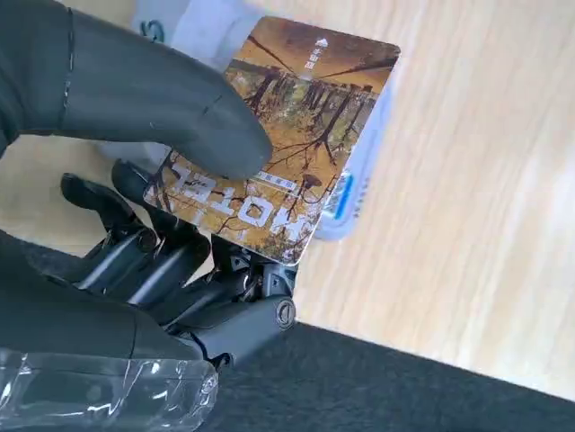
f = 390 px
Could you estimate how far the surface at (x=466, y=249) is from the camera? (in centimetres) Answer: 25.4 cm.
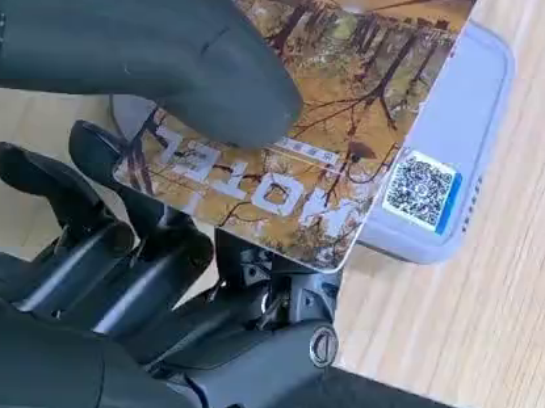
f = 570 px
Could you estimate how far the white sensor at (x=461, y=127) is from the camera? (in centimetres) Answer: 19.3 cm.
